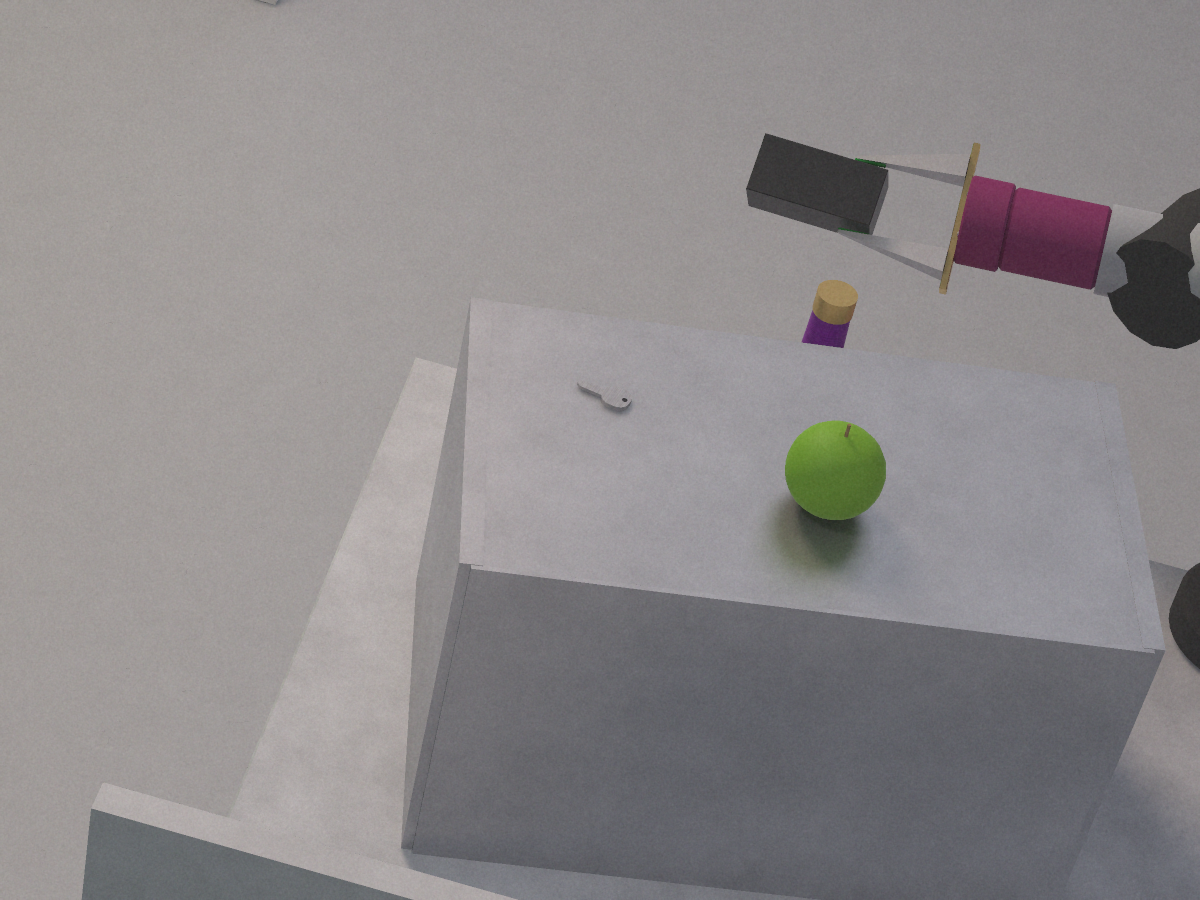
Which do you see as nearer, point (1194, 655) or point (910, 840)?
point (910, 840)

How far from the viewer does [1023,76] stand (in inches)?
178.91

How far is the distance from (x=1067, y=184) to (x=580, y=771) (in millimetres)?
2375

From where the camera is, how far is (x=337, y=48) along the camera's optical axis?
14.111 feet

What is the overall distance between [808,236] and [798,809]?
2.062 m

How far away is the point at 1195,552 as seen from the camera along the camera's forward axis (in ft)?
12.616

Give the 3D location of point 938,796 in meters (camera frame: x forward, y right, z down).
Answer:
(2.179, 0.233, 0.239)

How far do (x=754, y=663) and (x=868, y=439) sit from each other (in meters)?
0.167

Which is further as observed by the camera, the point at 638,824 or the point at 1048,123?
the point at 1048,123

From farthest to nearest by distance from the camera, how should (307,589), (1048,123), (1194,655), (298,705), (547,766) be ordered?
(1048,123) → (307,589) → (1194,655) → (298,705) → (547,766)

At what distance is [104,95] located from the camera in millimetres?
4133

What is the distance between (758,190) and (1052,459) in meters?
0.448

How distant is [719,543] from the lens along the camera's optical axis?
6.853 ft

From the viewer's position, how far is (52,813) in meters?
3.236

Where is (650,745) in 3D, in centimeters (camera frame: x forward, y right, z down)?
(214.3, 3.4, 20.0)

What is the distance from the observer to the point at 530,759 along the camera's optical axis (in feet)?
7.061

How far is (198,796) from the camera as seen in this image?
328.6 centimetres
